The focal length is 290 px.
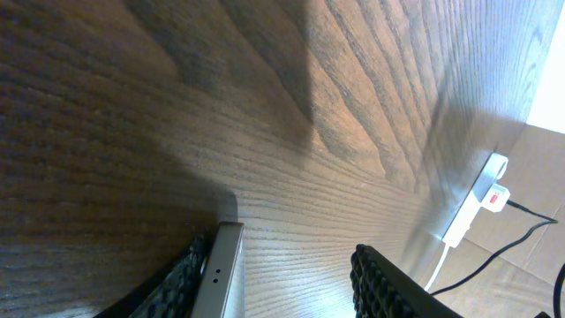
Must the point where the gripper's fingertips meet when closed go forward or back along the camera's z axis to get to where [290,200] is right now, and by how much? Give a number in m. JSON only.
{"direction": "forward", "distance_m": 0.030}

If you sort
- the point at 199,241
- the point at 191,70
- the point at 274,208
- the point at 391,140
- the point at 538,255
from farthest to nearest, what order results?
1. the point at 538,255
2. the point at 391,140
3. the point at 274,208
4. the point at 199,241
5. the point at 191,70

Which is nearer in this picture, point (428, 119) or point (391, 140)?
point (391, 140)

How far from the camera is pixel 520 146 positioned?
0.90m

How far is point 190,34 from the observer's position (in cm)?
6.6

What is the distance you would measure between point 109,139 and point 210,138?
2.6cm

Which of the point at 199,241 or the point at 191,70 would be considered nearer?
the point at 191,70

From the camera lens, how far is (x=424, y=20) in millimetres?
143

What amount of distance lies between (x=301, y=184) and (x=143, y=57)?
82 millimetres

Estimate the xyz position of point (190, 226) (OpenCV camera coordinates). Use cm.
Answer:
(-3.0, 2.1, 9.1)

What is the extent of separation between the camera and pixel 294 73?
0.311ft

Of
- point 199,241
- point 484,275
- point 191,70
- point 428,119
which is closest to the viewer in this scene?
point 191,70

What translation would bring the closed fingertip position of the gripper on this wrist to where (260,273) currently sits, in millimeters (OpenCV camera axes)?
(-10, 19, 38)

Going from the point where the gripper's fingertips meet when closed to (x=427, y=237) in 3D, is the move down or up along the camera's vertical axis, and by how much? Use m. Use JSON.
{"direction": "down", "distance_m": 0.088}

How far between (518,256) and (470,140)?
0.75 metres

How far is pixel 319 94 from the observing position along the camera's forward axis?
0.11 metres

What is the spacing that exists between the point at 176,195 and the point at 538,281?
1106 mm

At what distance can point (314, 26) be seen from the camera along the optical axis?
0.303 ft

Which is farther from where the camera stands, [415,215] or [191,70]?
[415,215]

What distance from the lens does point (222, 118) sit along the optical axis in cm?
8.2

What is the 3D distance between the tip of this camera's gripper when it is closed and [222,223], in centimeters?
2.4

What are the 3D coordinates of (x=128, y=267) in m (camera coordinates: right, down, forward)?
(-0.044, 0.030, 0.080)

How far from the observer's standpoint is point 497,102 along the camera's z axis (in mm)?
381

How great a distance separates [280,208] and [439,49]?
0.14 metres

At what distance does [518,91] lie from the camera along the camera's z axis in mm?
476

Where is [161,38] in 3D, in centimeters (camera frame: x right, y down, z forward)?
(-2.7, -2.6, 6.2)

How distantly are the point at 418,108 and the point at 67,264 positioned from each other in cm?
19.3
